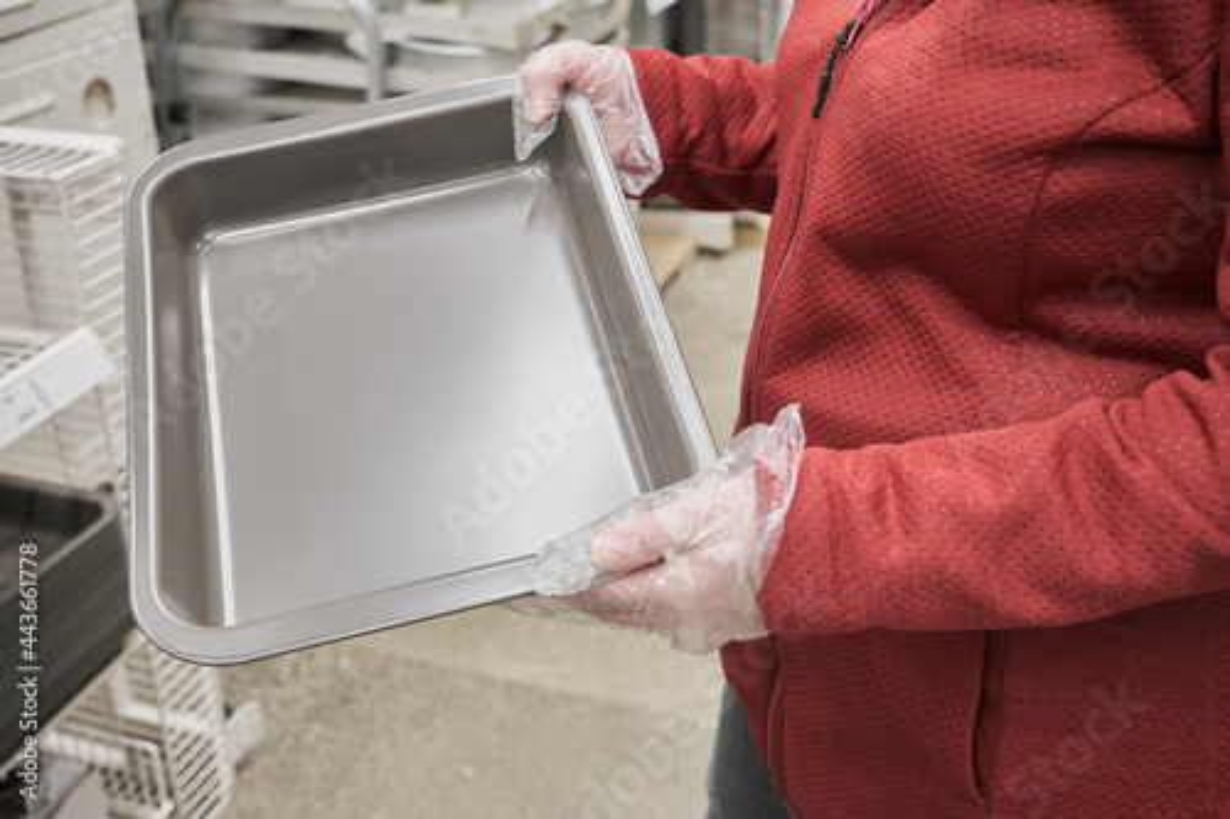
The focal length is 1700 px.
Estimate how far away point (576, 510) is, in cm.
105.6
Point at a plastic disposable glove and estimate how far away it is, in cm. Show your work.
Position in the image: (685, 547)
Opposite edges: (530, 611), (798, 470)
Span in the image = sqrt((798 - 530)**2 + (611 - 470)**2) = 303 px
Physical span ~ 16.4 cm
Depth = focal length * physical span / span in the image = 1700 * 16.4 / 303 = 92.0 cm
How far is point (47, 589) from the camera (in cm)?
128.9
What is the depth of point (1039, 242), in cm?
90.5
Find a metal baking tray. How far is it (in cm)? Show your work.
Position in the image: (382, 370)
Opposite edges: (131, 576), (618, 188)
Span in the image = sqrt((618 - 131)**2 + (576 - 188)**2) = 623 px
Physical span ~ 40.7 cm
Depth = focal length * physical span / span in the image = 1700 * 40.7 / 623 = 111.1 cm
